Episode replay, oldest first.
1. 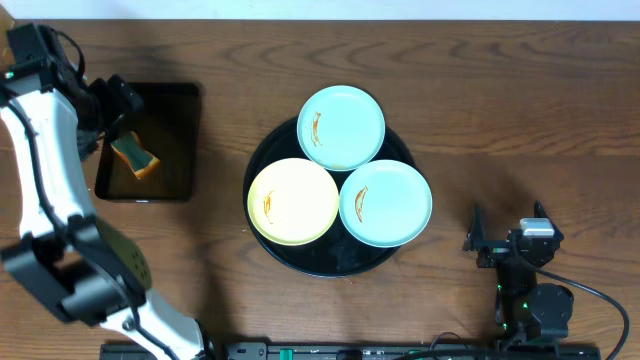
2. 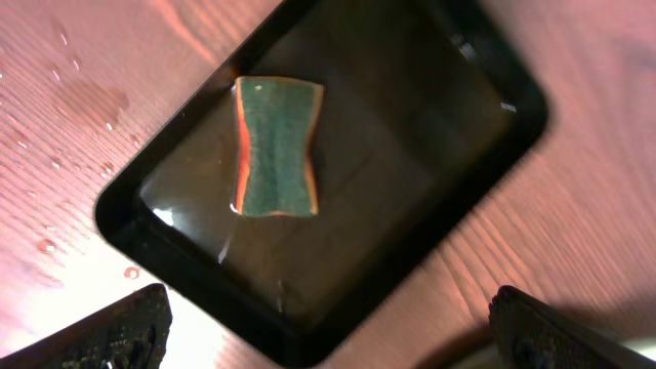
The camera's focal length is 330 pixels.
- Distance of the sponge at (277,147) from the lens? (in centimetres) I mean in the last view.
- 21.7 centimetres
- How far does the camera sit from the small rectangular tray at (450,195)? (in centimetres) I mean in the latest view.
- 27.2 centimetres
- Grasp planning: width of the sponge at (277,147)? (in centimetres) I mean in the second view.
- 4.7 centimetres
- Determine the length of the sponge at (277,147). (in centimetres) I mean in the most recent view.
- 9.0 centimetres
